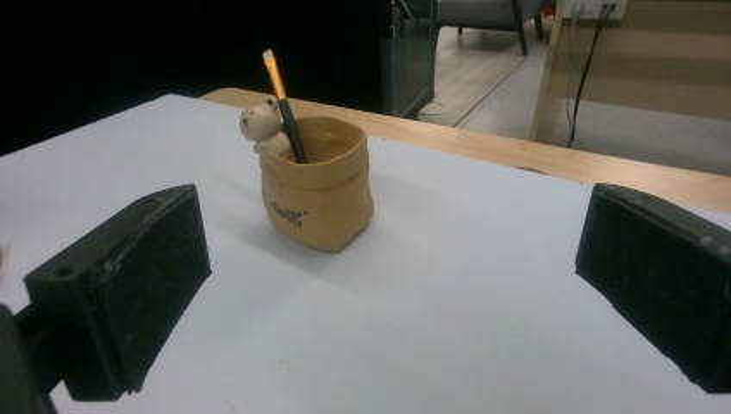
Tell me which of the surface at (304, 135) and the holder at (316, 185) is more distant from the lens.
A: the surface at (304, 135) B: the holder at (316, 185)
A

Estimate how far the holder at (316, 185) lies from the surface at (304, 135) in the physical scene.
A: 2.7 inches B: 1.5 inches
A

Say whether the surface at (347, 64) is located less than 44 inches from the camera that shot this.
A: No B: Yes
A

20 inches — is the surface at (668, 188) closer than that to the camera?
A: No B: Yes
B

Has the surface at (528, 18) got more than 300 inches of space between it and the camera?
A: No B: Yes
A

The surface at (387, 47) — depth?
A: 127.7 inches B: 60.5 inches
B

Please compare the surface at (314, 114) and the surface at (37, 259) and say which is nearer to the camera.
A: the surface at (37, 259) B: the surface at (314, 114)
A

